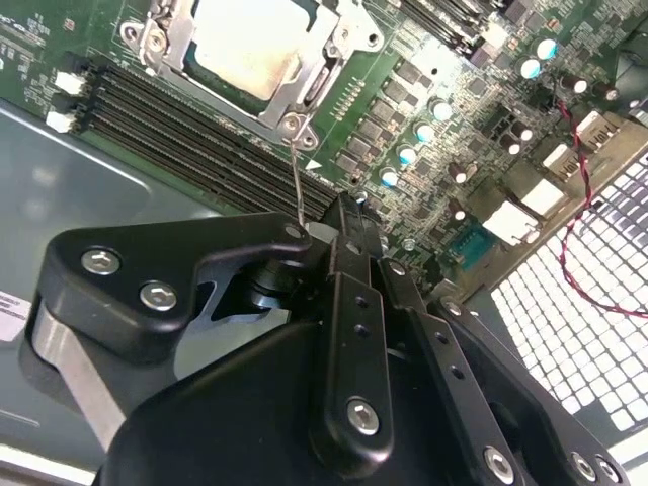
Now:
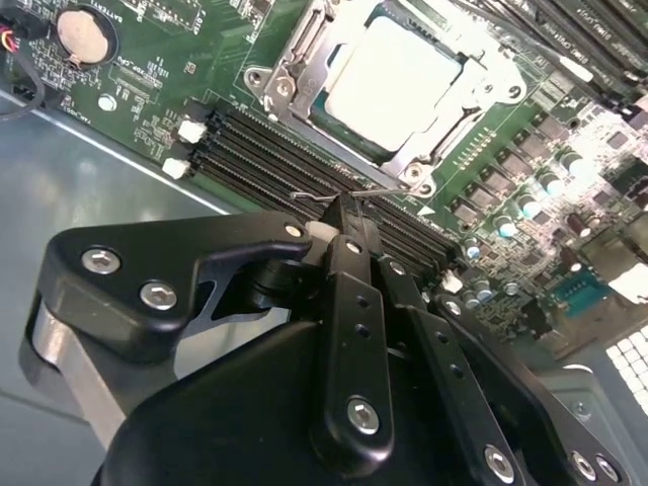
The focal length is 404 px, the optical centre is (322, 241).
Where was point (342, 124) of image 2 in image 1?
[215, 74]
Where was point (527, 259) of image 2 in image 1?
[418, 213]
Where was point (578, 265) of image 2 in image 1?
[462, 213]
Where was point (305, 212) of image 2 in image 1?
[200, 170]
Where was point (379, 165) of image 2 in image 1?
[256, 116]
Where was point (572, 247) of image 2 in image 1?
[459, 199]
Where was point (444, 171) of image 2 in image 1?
[323, 122]
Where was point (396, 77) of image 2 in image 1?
[256, 26]
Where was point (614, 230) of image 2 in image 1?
[493, 179]
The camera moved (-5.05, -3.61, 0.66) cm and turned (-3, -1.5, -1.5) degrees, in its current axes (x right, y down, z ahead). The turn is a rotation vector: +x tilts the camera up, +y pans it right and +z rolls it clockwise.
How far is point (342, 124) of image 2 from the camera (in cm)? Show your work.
Same point in image 1: (215, 74)
Lens distortion: small
Without the rotation = (215, 74) rotated by (3, 1.5, 1.5) degrees = (229, 47)
Disparity in x = 229 − 342 = -113 px
Pixels from centre = 229 − 322 = -93 px
Depth = (focal length × move right − pixels from centre × move ahead) ÷ disparity = (404 × (-5.05) − (-93) × 0.66) ÷ (-113) = (-2040.2 − (-61.38)) ÷ (-113) = -1978.82 ÷ (-113) = 17.5 cm
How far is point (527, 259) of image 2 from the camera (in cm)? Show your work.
Same point in image 1: (418, 213)
Lens distortion: small
Without the rotation = (418, 213) rotated by (3, 1.5, 1.5) degrees = (431, 194)
Disparity in x = 431 − 527 = -96 px
Pixels from centre = 431 − 322 = 109 px
Depth = (focal length × move right − pixels from centre × move ahead) ÷ disparity = (404 × (-5.05) − 109 × 0.66) ÷ (-96) = (-2040.2 − 71.94) ÷ (-96) = -2112.14 ÷ (-96) = 22.0 cm
